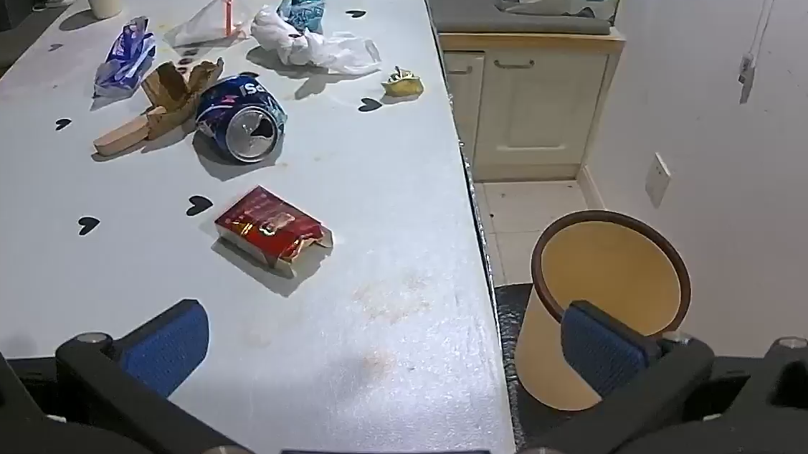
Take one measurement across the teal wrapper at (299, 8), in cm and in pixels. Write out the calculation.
True span ~ 6.3 cm
Edge pixels: (278, 6), (324, 11)
Apparent span = sqrt((324 - 278)**2 + (11 - 6)**2) = 46 px
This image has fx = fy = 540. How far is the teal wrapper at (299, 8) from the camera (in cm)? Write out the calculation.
Distance from the camera = focal length * true span / apparent span = 540 * 6.3 / 46 = 74.0 cm
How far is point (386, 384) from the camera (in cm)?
34.4
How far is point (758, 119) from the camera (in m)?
0.742
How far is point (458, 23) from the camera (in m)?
1.237
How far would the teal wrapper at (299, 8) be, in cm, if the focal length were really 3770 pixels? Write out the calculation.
Distance from the camera = focal length * true span / apparent span = 3770 * 6.3 / 46 = 516.3 cm
